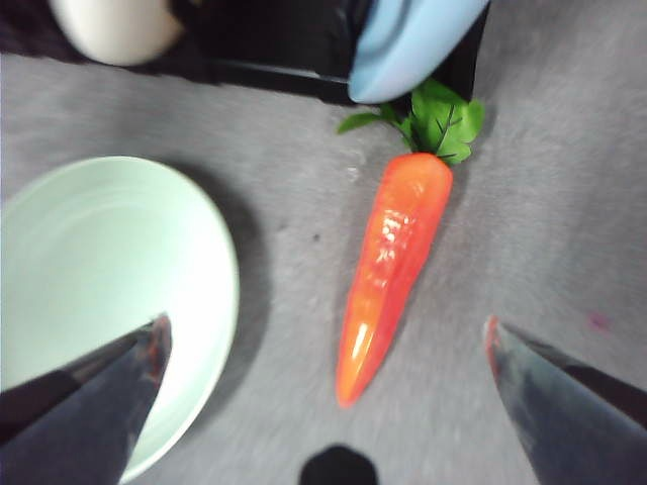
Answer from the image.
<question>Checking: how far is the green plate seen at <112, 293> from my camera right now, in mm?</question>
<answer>Approximately 300 mm</answer>
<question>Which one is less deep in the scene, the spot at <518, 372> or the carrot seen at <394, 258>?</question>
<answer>The spot at <518, 372></answer>
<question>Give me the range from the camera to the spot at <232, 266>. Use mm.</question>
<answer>Approximately 264 mm</answer>
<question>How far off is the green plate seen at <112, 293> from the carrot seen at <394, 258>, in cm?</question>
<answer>Approximately 18.8 cm</answer>
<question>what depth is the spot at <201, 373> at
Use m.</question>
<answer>Approximately 0.264 m</answer>
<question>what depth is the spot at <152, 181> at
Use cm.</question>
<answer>Approximately 29.8 cm</answer>
